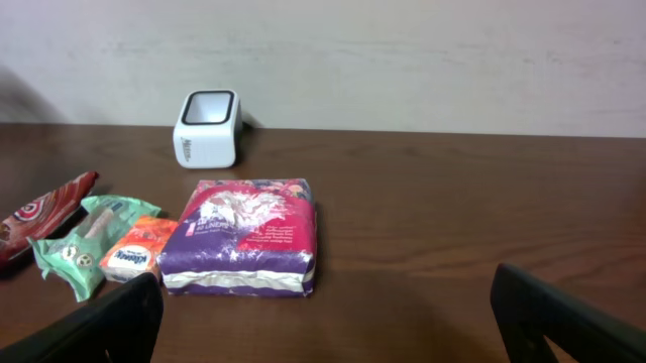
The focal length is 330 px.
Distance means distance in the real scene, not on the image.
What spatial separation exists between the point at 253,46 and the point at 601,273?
54.1cm

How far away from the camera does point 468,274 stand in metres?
0.313

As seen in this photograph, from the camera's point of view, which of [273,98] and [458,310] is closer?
[458,310]

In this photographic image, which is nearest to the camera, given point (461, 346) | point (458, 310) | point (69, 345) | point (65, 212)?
point (69, 345)

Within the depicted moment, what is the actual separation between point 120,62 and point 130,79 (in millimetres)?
31

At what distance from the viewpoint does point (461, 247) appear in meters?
0.344

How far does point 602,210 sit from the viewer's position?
0.396 meters

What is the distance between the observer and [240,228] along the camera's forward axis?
0.285m

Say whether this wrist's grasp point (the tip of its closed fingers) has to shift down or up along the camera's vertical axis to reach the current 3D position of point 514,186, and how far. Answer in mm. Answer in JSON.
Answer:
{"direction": "up", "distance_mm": 26}

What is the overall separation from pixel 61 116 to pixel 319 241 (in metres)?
0.615

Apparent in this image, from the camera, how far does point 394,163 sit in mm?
497

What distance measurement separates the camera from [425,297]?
0.955 feet

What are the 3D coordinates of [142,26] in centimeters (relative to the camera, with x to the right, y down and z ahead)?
(-29.3, -25.4, 53.7)

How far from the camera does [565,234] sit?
1.180ft

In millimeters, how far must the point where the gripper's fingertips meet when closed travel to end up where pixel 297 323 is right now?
197

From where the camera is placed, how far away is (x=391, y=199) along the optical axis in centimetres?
42.1

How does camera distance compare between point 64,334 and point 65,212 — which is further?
point 65,212

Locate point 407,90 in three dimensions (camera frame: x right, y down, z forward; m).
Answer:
(0.148, -0.152, 0.556)

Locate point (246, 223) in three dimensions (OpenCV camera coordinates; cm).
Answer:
(-6.4, 3.8, 28.9)

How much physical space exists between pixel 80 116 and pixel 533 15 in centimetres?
81.1

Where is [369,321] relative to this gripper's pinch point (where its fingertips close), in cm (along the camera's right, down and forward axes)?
(4.2, 8.3, 17.7)

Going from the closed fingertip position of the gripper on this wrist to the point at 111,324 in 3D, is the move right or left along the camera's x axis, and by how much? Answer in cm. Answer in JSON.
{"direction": "left", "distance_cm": 4.6}

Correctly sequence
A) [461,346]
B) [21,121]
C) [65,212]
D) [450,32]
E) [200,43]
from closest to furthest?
[461,346], [65,212], [450,32], [200,43], [21,121]

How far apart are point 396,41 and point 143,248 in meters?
0.454

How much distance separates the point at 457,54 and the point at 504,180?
21.4cm

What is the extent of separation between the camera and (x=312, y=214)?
1.052ft

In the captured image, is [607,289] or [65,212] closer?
[607,289]
